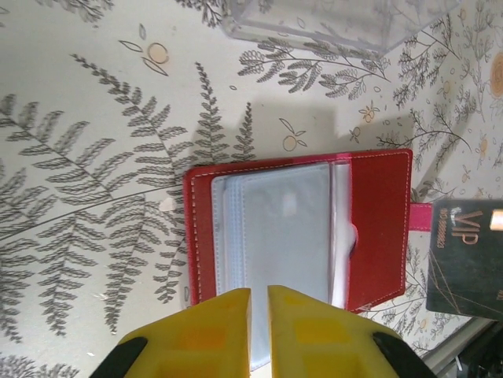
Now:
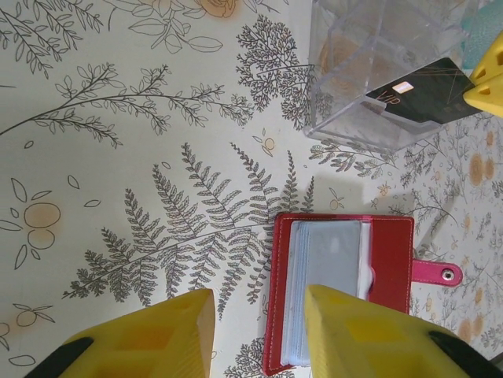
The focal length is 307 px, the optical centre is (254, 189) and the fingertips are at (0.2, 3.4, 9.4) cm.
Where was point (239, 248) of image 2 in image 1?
[127, 229]
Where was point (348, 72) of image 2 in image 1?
out of view
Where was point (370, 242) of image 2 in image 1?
[349, 189]
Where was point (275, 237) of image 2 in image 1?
[186, 205]
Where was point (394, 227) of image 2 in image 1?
[384, 165]
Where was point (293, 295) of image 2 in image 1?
[229, 283]
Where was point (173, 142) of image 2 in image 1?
out of view
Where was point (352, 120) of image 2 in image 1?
[310, 6]
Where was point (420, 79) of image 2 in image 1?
out of view
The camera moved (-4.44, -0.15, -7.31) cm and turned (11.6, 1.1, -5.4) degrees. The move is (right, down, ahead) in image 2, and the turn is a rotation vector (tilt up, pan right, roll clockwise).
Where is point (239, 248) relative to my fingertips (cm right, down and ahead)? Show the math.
Same point in image 1: (127, 229)
Lens distortion: small
With the camera's turn undone = (127, 229) rotated by (-11.6, -1.1, 5.4) degrees = (108, 282)
Shift in x = 108 − 239 = -131 px
Pixels from centre = 108 − 254 = -146 px
Depth = (focal length × move right − pixels from centre × move ahead) ÷ shift = (307 × (-4.44) − (-146) × (-7.31)) ÷ (-131) = (-1363.08 − 1067.26) ÷ (-131) = -2430.34 ÷ (-131) = 18.6 cm
Right of the camera = (x − centre x) × depth ÷ focal length = (239 − 254) × 18.6 ÷ 307 = -0.9 cm
Down from the camera = (y − centre y) × depth ÷ focal length = (248 − 189) × 18.6 ÷ 307 = 3.6 cm
Offset = (right, down, depth) − fingertips = (-0.9, 3.6, 18.6) − (0.2, 3.4, 9.4) = (-1.1, 0.2, 9.2) cm
Would the fingertips close on that exact spot? no
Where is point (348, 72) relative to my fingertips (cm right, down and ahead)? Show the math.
Same point in image 1: out of view, so can't triangulate
Depth by eye ≈ 21.5 cm
Right of the camera = (x − centre x) × depth ÷ focal length = (348 − 254) × 21.5 ÷ 307 = 6.6 cm
Down from the camera = (y − centre y) × depth ÷ focal length = (72 − 189) × 21.5 ÷ 307 = -8.2 cm
Offset = (right, down, depth) − fingertips = (6.6, -8.2, 21.5) − (0.2, 3.4, 9.4) = (6.4, -11.6, 12.1) cm
Would the fingertips close on that exact spot? no
